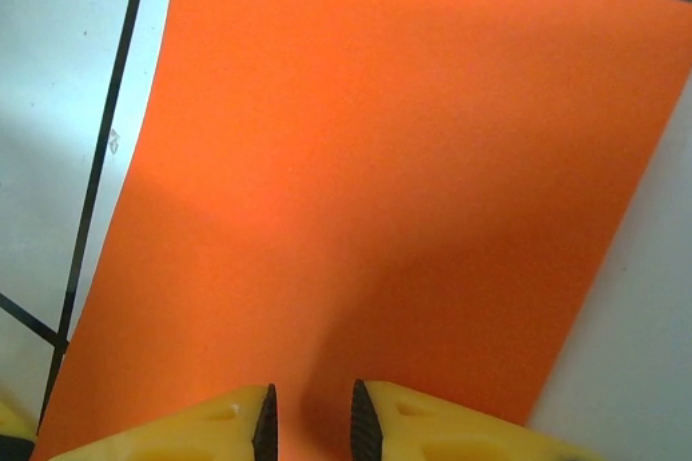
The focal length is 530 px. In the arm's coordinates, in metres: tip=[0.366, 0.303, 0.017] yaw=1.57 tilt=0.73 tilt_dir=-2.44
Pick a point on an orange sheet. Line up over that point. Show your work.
Orange sheet: pixel (396, 147)
Where the gripper would land: (329, 405)
Offset right in the image ~ 0.016 m
Offset up in the image ~ 0.046 m
Image right, in the arm's axes = (cos(yaw), sin(yaw)) = (cos(1.57), sin(1.57)) = (0.001, 1.000)
Image up, in the arm's axes = (-sin(yaw), cos(yaw)) = (-1.000, 0.001)
Move = offset right * image right + offset up * image up = 0.016 * (0.001, 1.000) + 0.046 * (-1.000, 0.001) = (-0.046, 0.016) m
Target = tip + move = (0.366, 0.303) + (-0.046, 0.016) = (0.320, 0.319) m
Length of the move = sqrt((-0.046)**2 + 0.016**2) = 0.049 m
Lined up to begin with (within 0.02 m)? 0.049 >= 0.02, so no
